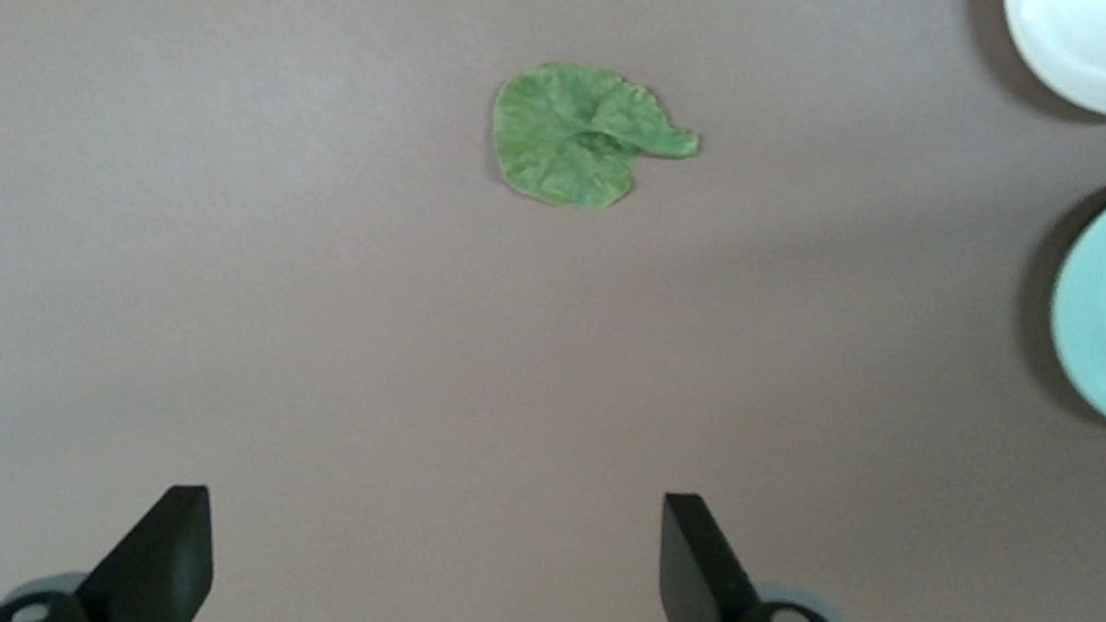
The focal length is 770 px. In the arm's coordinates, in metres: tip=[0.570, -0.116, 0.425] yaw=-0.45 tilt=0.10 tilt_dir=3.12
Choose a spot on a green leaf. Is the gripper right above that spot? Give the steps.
Green leaf: at (573, 125)
Spot straight below the gripper: (524, 249)
Gap right in the image ~ 0.038 m
Gap up in the image ~ 0.094 m
Image right, in the arm's axes = (cos(yaw), sin(yaw)) = (cos(-0.45), sin(-0.45)) = (0.900, -0.435)
Image up, in the arm's axes = (-sin(yaw), cos(yaw)) = (0.435, 0.900)
Move = gap right * image right + gap up * image up = 0.038 * (0.900, -0.435) + 0.094 * (0.435, 0.900) = (0.075, 0.068) m
Target = tip + move = (0.570, -0.116) + (0.075, 0.068) = (0.645, -0.048) m
Distance to move = sqrt(0.075**2 + 0.068**2) = 0.101 m
Lined up (within 0.02 m)? 0.101 >= 0.02, so no
